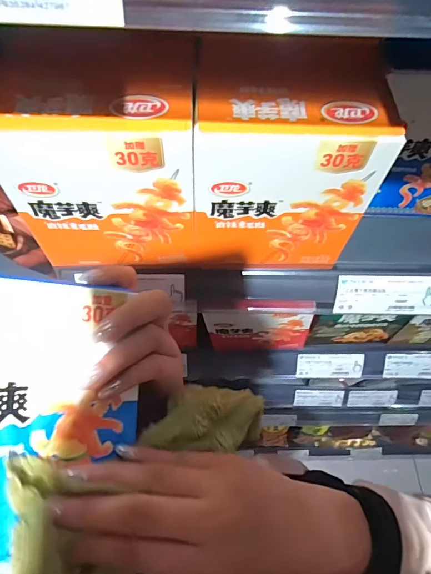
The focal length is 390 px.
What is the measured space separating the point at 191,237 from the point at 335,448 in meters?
1.11

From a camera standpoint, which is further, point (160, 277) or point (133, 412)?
point (160, 277)

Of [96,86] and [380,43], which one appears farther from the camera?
[380,43]

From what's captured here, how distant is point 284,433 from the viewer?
1116 mm

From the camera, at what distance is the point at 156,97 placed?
22.5 centimetres

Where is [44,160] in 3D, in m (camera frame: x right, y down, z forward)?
(-0.100, -0.074, 0.230)

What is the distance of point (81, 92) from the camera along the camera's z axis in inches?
8.90

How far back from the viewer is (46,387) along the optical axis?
0.20 metres

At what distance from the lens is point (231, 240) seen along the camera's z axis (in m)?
0.31

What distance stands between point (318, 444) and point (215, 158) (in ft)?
3.76

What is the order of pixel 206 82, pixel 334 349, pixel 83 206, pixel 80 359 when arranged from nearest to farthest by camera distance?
pixel 80 359
pixel 206 82
pixel 83 206
pixel 334 349

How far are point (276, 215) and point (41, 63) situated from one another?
6.90 inches

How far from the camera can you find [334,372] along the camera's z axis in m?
0.57

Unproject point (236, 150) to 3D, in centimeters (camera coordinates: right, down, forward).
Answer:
(1.2, -8.0, 23.0)

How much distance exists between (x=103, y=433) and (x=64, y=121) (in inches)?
6.86

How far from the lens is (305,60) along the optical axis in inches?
10.30

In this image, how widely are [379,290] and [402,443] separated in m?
1.07

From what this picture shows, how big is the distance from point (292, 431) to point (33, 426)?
41.33 inches

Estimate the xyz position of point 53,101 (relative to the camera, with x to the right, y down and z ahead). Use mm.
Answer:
(-91, -104, 221)

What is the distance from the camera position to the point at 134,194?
0.25m

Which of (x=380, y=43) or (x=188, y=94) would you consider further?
(x=380, y=43)

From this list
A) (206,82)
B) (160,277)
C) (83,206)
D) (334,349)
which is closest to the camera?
(206,82)

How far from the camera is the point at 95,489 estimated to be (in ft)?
0.63
